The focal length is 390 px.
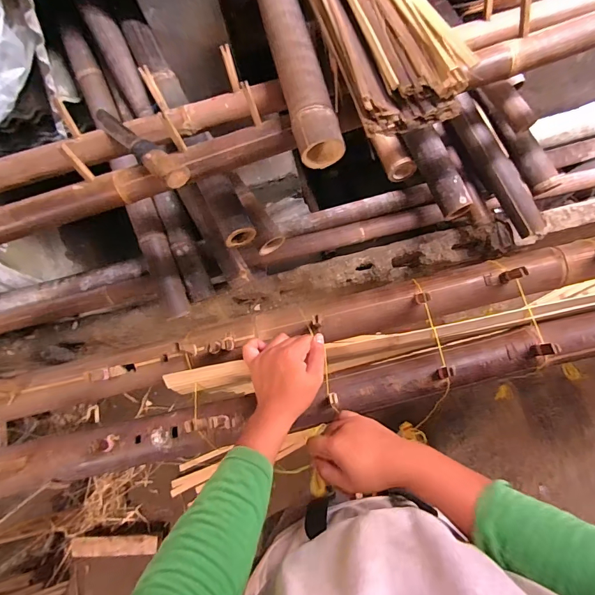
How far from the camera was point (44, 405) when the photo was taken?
67.2cm

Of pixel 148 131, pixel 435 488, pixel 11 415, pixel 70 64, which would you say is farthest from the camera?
pixel 70 64

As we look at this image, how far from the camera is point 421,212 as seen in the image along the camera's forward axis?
1209 millimetres

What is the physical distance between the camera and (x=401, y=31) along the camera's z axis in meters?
0.614

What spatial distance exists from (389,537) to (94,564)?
4.450ft

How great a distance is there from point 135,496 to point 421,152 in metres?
1.463

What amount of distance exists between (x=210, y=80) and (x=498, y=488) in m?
1.312

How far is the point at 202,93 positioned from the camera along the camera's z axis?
1.255 m

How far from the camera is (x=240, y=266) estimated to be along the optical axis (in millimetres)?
1159

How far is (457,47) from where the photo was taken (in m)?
0.573

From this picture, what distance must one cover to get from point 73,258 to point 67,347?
80.6cm

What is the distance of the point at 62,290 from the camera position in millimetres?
1300

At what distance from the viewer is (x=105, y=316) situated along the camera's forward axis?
130.2 centimetres

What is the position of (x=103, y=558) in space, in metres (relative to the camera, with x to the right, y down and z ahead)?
(-0.633, 0.867, 1.329)

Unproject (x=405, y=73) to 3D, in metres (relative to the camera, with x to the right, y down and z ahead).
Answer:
(0.171, -0.349, 0.590)

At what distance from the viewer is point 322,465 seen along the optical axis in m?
0.495

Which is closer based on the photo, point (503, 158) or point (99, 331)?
point (503, 158)

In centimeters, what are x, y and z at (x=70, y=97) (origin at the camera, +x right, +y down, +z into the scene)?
(-67.8, -60.7, 123.4)

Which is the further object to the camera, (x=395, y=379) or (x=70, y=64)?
(x=70, y=64)

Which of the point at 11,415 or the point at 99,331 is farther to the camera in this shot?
the point at 99,331

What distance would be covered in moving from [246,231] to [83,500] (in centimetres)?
109.0

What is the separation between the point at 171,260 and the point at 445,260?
0.862 metres

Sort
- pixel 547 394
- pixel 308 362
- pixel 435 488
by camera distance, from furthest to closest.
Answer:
pixel 547 394 > pixel 308 362 > pixel 435 488
